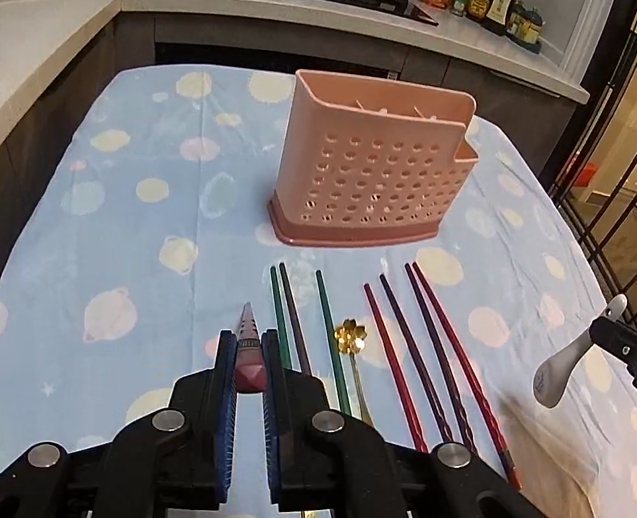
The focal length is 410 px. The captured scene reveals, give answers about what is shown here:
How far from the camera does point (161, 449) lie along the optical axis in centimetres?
6.9

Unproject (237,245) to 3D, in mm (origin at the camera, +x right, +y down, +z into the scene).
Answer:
(-73, -12, 359)

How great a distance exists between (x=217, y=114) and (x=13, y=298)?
0.34 metres

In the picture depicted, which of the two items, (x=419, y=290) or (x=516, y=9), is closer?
(x=419, y=290)

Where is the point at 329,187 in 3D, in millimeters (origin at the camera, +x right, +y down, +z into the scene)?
(9, -59, 336)

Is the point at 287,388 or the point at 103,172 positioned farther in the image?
the point at 103,172

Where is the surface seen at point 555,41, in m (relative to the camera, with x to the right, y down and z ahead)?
(0.854, -0.708, 1.078)

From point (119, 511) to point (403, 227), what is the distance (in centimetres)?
38.2

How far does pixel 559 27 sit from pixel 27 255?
1.54 m

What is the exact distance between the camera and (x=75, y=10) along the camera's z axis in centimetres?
55.8

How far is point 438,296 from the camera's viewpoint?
1.262ft

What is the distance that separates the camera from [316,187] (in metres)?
0.33

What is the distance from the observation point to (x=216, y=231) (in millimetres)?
363

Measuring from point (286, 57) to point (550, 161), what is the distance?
0.95 m

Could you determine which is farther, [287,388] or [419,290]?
[419,290]

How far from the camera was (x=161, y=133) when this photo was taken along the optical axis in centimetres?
44.0

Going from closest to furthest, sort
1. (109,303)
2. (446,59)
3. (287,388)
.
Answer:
(287,388) < (109,303) < (446,59)

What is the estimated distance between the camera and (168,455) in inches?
2.80

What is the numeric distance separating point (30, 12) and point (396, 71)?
2.763ft

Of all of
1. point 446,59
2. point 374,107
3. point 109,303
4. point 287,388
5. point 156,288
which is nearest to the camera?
point 287,388

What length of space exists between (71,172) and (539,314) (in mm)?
529

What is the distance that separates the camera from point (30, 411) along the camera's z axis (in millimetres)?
214

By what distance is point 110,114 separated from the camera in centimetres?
44.5
